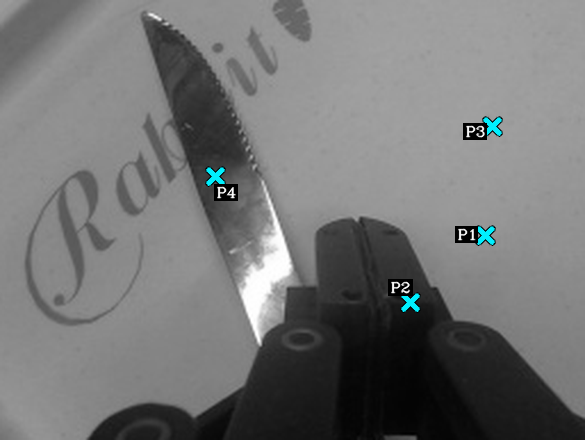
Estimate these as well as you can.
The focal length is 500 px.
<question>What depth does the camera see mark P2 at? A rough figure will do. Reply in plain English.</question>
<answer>The distance from the camera to mark P2 is 74 mm.</answer>
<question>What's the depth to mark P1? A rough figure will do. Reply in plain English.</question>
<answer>The image puts mark P1 at a depth of 114 mm.</answer>
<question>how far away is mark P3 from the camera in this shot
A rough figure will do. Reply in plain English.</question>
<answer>The estimated depth of mark P3 from the camera is 120 mm.</answer>
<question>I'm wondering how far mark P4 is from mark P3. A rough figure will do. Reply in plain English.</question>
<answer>distance from mark P3 to mark P4 is roughly 69 mm</answer>
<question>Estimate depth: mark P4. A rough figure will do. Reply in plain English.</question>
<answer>Looking through the camera, mark P4 is about 122 mm away.</answer>
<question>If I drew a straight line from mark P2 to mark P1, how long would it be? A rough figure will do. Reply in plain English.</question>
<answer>Taking depth into account, mark P2 and mark P1 are 49 mm apart.</answer>
